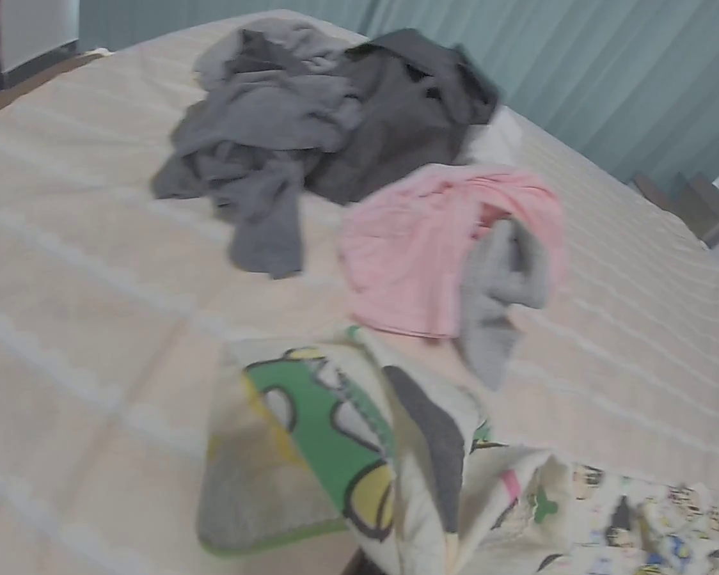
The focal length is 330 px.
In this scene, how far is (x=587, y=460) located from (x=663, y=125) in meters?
1.644

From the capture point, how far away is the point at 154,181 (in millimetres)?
286

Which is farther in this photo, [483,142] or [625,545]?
[483,142]

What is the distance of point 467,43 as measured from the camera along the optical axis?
3.594 ft

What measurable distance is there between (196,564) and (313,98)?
13.93 inches

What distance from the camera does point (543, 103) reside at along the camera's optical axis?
3.794ft

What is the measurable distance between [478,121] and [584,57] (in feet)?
3.983

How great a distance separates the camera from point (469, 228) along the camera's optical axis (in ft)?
0.843

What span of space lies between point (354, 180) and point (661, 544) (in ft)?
1.560

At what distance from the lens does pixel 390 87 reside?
0.309 metres

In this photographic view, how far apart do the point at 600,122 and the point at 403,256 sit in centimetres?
147.1

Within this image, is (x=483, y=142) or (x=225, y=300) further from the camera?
(x=483, y=142)

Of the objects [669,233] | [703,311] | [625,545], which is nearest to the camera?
[625,545]

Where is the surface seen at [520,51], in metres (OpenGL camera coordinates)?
(0.571, 0.939, -1.049)

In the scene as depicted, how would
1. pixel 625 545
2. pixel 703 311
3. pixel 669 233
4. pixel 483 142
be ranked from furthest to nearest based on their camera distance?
pixel 669 233, pixel 703 311, pixel 483 142, pixel 625 545

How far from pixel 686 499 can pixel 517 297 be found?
34.2cm

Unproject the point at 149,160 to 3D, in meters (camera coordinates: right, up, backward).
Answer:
(-0.224, 0.136, -0.322)

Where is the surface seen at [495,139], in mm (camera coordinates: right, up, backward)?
(165, 193, -384)

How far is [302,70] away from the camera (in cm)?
36.5

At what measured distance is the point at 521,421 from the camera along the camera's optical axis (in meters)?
0.245

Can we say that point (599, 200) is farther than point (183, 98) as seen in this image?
Yes

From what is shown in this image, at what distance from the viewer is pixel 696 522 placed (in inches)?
7.62

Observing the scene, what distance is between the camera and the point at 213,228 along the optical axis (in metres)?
0.286
